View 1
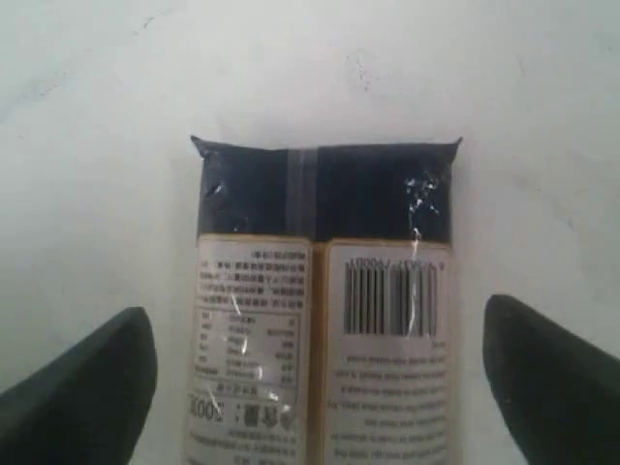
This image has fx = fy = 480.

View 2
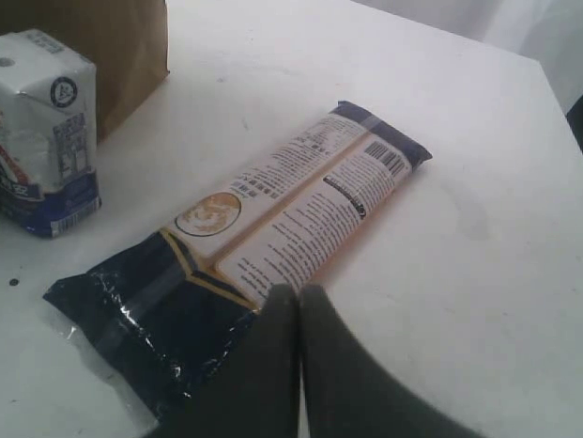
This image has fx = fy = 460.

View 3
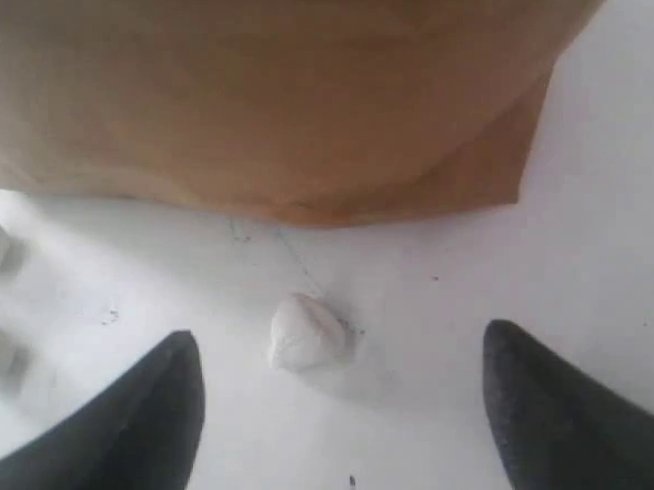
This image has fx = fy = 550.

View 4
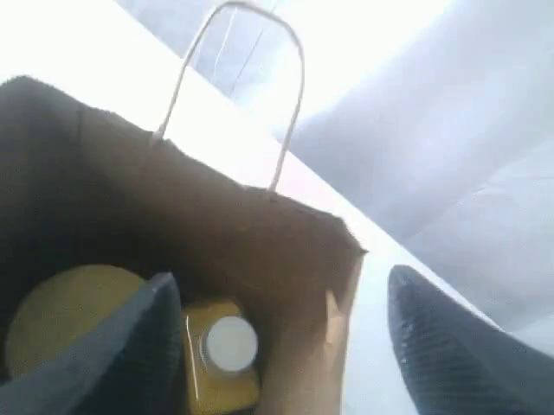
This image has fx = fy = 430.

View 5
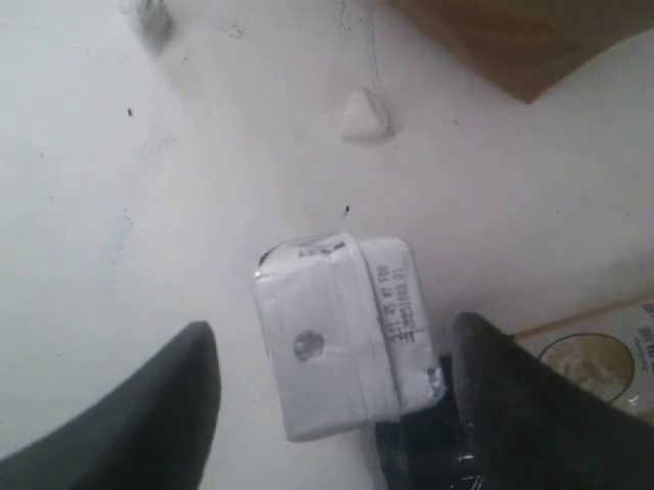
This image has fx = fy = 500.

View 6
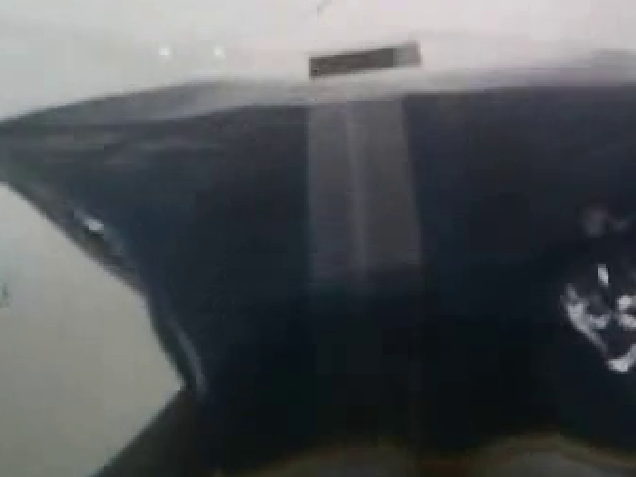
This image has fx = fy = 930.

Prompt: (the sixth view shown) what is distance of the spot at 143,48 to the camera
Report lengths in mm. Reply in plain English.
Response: Looks like 282 mm.

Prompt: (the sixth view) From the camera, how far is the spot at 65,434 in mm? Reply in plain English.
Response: That's 270 mm.

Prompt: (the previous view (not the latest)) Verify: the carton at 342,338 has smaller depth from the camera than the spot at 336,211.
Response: yes

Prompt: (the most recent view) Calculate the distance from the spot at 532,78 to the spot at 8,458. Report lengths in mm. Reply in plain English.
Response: Close to 178 mm.

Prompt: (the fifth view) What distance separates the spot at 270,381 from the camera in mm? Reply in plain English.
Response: The depth is 227 mm.

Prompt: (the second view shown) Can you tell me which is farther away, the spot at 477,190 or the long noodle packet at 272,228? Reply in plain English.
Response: That would be the spot at 477,190.

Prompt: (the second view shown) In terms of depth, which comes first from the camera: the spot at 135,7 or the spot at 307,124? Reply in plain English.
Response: The spot at 135,7 is the nearer one.

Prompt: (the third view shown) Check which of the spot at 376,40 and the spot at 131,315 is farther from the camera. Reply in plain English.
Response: My answer is the spot at 131,315.

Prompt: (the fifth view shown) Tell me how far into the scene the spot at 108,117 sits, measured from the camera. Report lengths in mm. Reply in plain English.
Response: Roughly 226 mm from the viewpoint.

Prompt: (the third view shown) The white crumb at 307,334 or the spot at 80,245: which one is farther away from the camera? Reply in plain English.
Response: Looks like the spot at 80,245.

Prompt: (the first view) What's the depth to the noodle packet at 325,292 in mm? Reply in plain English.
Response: Close to 145 mm.

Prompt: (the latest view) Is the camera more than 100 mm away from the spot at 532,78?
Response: yes

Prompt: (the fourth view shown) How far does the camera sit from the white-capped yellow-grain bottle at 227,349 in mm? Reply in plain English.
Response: The white-capped yellow-grain bottle at 227,349 sits about 299 mm away.

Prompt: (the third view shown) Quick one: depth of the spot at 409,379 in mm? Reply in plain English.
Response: I'd say 170 mm.

